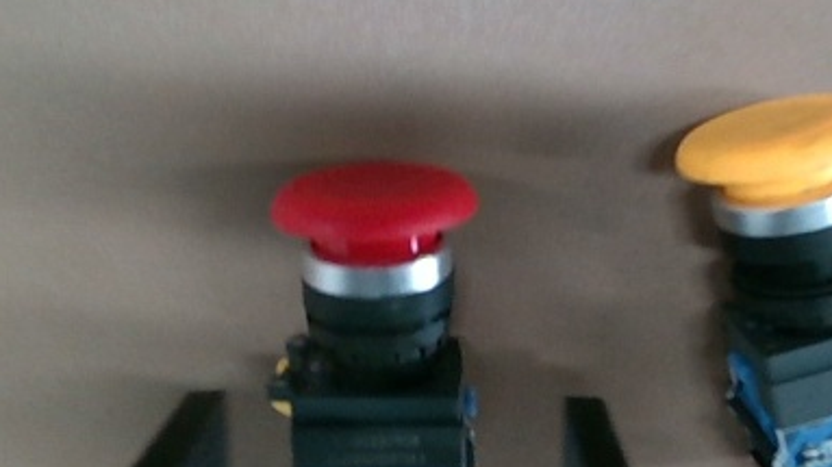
> What's the fingertip-to-target distance if the target is the red button at (x=374, y=213) (mm)? Reply in plain English.
It measures 46 millimetres.
